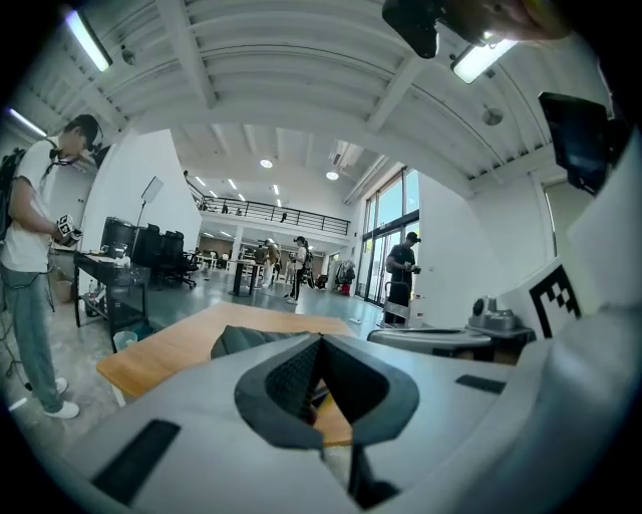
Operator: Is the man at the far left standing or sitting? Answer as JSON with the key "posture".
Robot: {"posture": "standing"}
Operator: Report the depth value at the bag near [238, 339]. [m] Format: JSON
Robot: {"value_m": 0.40}
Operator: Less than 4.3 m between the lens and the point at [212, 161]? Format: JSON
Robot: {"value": false}
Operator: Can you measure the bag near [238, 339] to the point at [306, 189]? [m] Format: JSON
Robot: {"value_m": 7.44}
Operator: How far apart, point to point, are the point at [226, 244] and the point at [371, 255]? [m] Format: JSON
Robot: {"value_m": 7.16}
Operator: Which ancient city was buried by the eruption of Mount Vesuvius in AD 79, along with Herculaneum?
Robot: Pompeii
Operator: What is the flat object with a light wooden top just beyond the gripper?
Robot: It is a table.
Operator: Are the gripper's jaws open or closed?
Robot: The gripper's jaws look open, with a gap between them.
